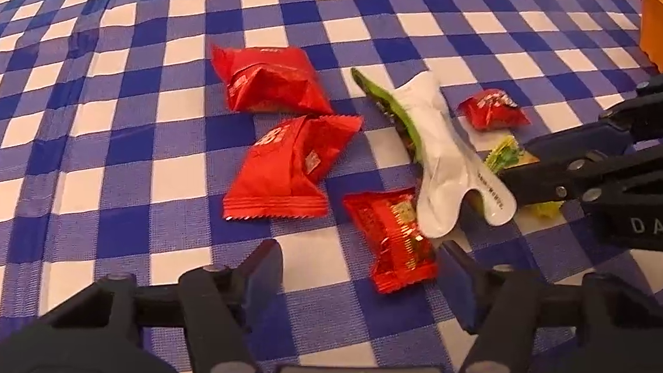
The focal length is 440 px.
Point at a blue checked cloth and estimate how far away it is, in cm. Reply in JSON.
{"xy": [76, 145], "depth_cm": 21.1}
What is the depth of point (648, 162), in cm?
12.6
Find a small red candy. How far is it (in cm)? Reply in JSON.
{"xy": [267, 80], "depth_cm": 21.8}
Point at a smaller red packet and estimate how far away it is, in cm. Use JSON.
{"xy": [490, 109], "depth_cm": 23.4}
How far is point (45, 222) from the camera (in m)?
0.176
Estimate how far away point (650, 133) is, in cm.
17.2
